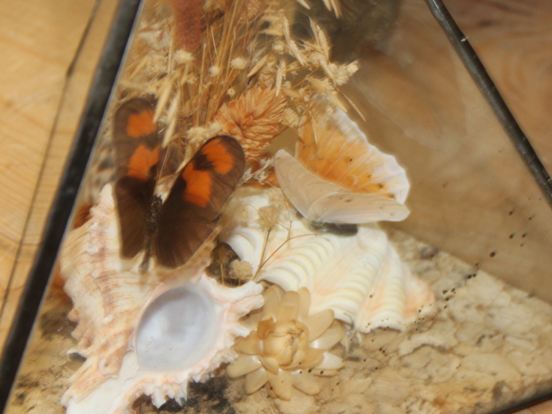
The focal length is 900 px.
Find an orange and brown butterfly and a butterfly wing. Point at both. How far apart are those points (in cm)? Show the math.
Orange and brown butterfly: at (184, 195), depth ≈ 26.2 cm
Butterfly wing: at (134, 169), depth ≈ 25.2 cm
Gap in the image plane ≈ 1.4 cm
Depth gap = 26.2 − 25.2 = 1.0 cm
Total distance = √(gap in the image plane² + depth gap²) = √(1.4² + 1.0²) = 1.7 cm
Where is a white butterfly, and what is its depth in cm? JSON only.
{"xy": [340, 174], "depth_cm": 34.4}
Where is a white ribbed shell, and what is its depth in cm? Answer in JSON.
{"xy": [329, 267], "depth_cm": 33.6}
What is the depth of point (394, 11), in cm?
32.6
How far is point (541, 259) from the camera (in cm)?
36.4
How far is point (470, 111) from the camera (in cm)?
33.9
